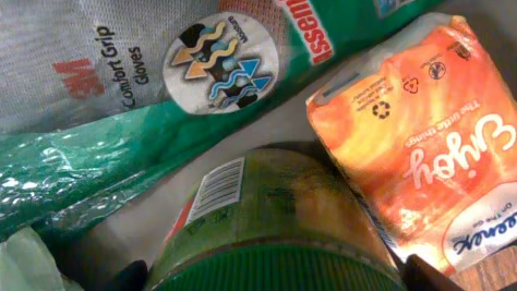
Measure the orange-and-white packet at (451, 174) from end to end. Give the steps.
Actual size ≈ 7.2 cm
Opposite edges: (374, 48), (497, 249)
Size in the image = √((497 − 374)² + (249 − 48)²) = 236 px
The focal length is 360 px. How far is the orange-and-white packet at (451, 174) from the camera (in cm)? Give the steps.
Distance = focal length × actual size ÷ size in the image = 360 × 7.2 ÷ 236 = 11.0 cm
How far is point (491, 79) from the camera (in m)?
0.097
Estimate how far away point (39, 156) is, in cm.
10.0
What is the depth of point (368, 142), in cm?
10.3
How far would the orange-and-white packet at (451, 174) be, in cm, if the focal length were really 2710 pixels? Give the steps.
Distance = focal length × actual size ÷ size in the image = 2710 × 7.2 ÷ 236 = 82.7 cm
